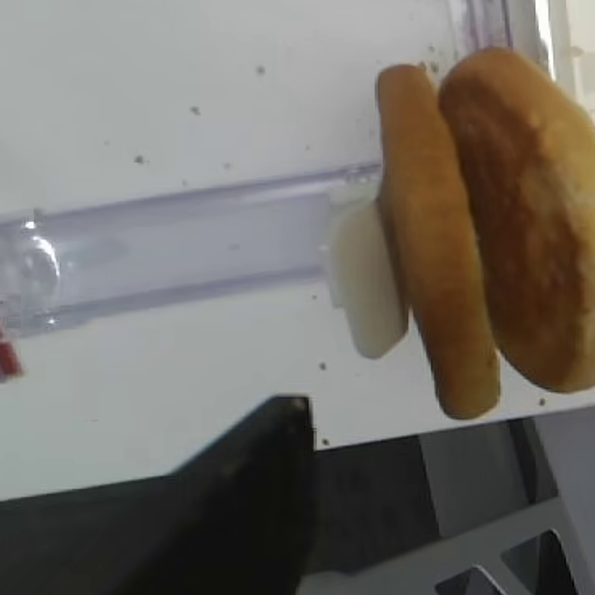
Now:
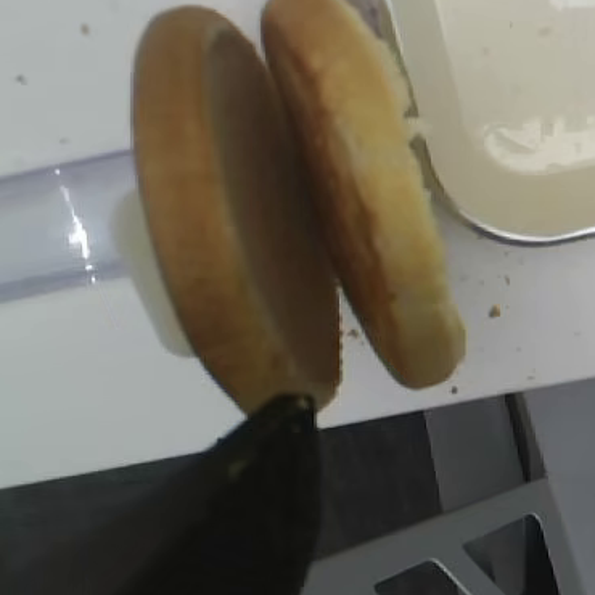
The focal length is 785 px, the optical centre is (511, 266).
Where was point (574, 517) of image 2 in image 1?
[589, 533]
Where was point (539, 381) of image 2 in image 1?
out of view
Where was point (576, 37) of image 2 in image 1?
out of view
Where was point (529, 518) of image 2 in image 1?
[548, 533]
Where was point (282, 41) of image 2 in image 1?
[492, 99]
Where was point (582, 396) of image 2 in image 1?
[592, 420]
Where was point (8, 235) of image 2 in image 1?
[164, 247]
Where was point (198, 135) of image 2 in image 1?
[454, 175]
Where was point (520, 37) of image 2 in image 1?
out of view
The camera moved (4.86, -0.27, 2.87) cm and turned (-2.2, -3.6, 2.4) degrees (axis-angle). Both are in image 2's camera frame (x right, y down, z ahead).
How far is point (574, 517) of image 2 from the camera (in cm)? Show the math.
Same point in image 1: (589, 533)
Lens distortion: small
Without the rotation = (589, 533) rotated by (2.2, 3.6, -2.4) degrees = (648, 497)
Disparity in x = 648 - 574 = 74 px
Pixels from centre = 648 - 511 = 137 px
Depth = (focal length * move right - pixels from centre * move ahead) / disparity = (785 * 4.86 - 137 * 2.87) / 74 = (3815.1 - 393.19) / 74 = 3421.91 / 74 = 46.2 cm
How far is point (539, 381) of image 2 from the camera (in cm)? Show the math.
Same point in image 1: out of view, so can't triangulate
Depth by eye ~ 25.0 cm
